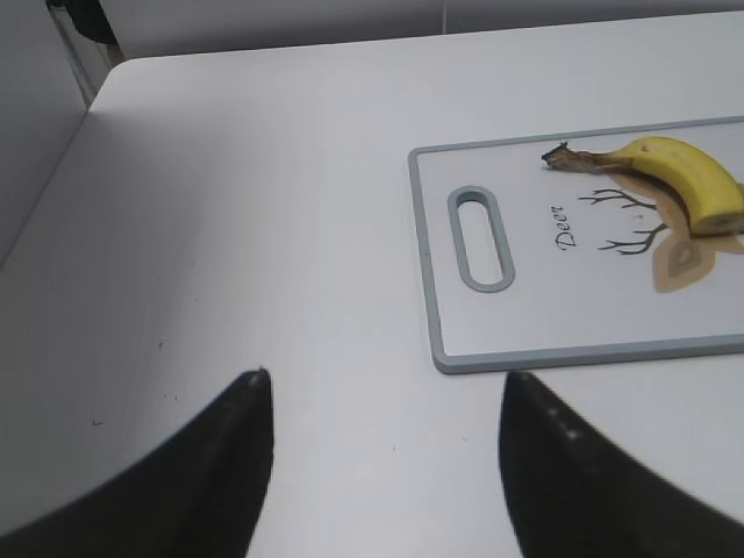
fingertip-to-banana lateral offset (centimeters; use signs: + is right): +23.1
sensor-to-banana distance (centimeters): 43.4
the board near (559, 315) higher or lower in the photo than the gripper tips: higher
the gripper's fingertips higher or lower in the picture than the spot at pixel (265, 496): higher
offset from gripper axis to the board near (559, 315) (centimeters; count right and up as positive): [+12.3, -10.0]
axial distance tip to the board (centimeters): 25.5
